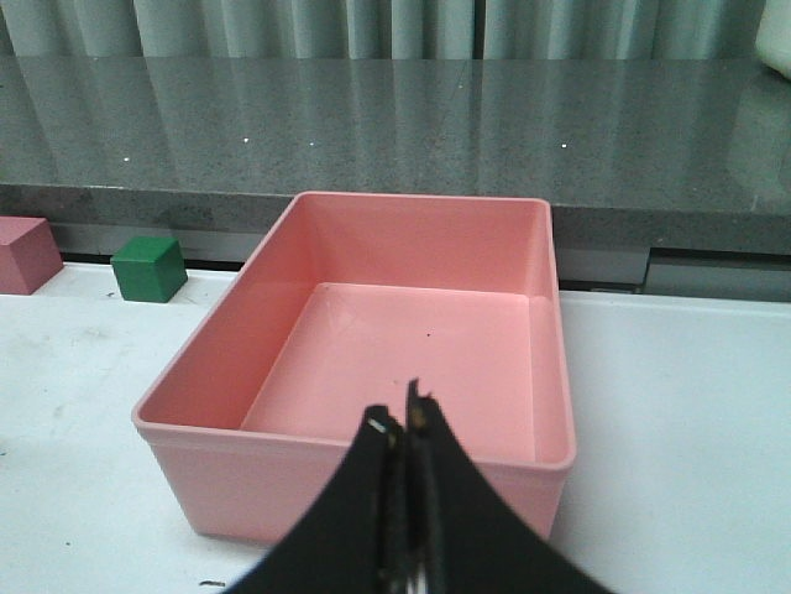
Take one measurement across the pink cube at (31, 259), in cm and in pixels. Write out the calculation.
True span ≈ 8.0 cm
Opposite edges: (31, 218), (31, 293)
Span in pixels = 293 - 218 = 75 px
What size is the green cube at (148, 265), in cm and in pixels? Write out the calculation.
True span ≈ 6.7 cm
Opposite edges: (148, 236), (148, 301)
Span in pixels = 301 - 236 = 65 px
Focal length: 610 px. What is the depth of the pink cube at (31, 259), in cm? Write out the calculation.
Depth = focal length · true span / span in pixels = 610 · 8.0 / 75 = 65.1 cm
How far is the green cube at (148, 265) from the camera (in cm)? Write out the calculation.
Depth = focal length · true span / span in pixels = 610 · 6.7 / 65 = 62.9 cm
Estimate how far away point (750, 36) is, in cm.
104.1
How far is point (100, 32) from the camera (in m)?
1.223
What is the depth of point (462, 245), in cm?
58.2
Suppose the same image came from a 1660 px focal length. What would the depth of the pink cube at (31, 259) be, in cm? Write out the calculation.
Depth = focal length · true span / span in pixels = 1660 · 8.0 / 75 = 177.1 cm
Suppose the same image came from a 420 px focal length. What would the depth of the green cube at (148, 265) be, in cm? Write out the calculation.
Depth = focal length · true span / span in pixels = 420 · 6.7 / 65 = 43.3 cm
